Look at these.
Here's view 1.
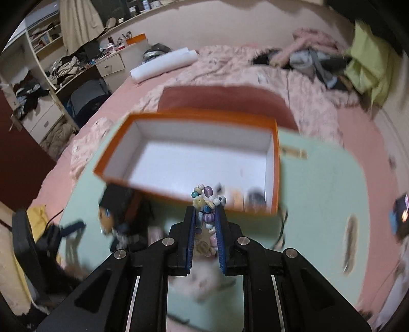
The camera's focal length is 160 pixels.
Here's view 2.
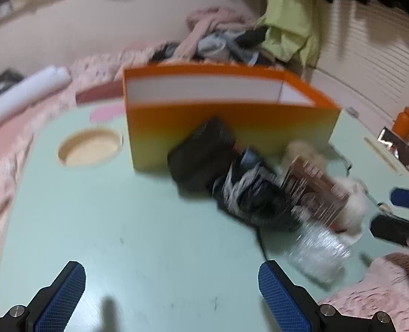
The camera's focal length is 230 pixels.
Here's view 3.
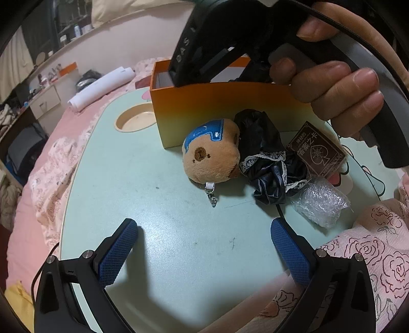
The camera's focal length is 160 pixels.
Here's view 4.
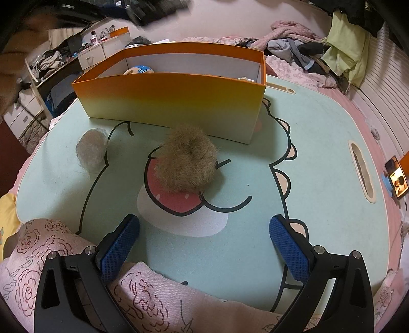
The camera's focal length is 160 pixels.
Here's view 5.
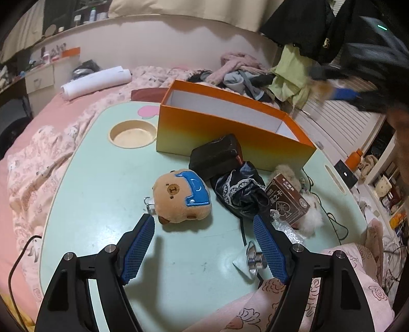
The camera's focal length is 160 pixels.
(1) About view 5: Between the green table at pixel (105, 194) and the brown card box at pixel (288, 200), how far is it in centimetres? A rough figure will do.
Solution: 20
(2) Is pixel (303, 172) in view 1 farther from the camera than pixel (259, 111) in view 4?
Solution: Yes.
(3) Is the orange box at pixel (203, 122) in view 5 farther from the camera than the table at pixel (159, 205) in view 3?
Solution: Yes.
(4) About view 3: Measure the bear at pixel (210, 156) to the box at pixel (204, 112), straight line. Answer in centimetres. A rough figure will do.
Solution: 5
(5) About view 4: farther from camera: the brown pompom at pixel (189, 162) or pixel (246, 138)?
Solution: pixel (246, 138)
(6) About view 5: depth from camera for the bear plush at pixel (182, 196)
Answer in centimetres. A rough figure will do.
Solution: 14
